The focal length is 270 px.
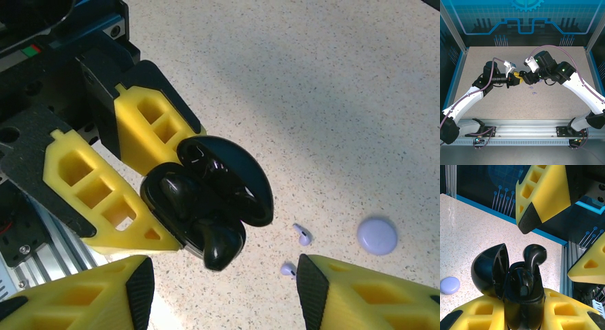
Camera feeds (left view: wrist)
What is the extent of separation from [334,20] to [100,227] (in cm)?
55.4

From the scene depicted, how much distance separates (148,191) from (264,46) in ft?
1.527

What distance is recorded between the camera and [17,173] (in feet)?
0.283

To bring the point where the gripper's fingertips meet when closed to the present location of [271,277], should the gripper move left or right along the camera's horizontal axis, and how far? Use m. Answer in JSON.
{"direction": "right", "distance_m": 0.068}

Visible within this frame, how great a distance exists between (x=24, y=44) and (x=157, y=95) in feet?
0.166

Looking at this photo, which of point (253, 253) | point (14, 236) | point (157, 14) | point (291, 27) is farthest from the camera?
point (157, 14)

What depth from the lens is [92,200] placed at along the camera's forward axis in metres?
0.100

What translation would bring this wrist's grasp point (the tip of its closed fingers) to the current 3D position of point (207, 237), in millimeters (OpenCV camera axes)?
(-7, -8, 8)

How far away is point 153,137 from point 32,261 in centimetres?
43.1

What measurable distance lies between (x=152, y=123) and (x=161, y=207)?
36 mm

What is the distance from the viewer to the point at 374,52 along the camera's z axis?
18.21 inches

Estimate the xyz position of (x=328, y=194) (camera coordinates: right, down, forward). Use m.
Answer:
(0.160, 0.039, 0.398)

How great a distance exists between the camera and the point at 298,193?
0.403 m

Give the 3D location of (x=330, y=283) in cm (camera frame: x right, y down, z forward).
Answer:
(2.8, 2.9, 6.7)

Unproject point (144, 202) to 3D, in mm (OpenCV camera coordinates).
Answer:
(-30, 14, 106)

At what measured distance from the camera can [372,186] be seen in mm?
395

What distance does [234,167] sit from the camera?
10.2cm

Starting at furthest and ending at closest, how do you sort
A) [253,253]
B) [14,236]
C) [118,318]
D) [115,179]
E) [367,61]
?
[367,61]
[14,236]
[253,253]
[115,179]
[118,318]

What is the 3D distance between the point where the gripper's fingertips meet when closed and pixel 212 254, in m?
0.010

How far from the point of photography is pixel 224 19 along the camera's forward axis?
52.0 centimetres

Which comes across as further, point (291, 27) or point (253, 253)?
point (291, 27)

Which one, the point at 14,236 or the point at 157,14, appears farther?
the point at 157,14

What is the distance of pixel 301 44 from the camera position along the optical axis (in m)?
0.483

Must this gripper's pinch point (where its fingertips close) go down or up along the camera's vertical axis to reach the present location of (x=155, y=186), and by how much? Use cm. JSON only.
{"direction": "up", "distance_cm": 2.8}

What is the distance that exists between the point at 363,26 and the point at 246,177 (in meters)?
0.522

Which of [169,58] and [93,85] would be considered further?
[169,58]

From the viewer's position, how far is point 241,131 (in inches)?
17.48
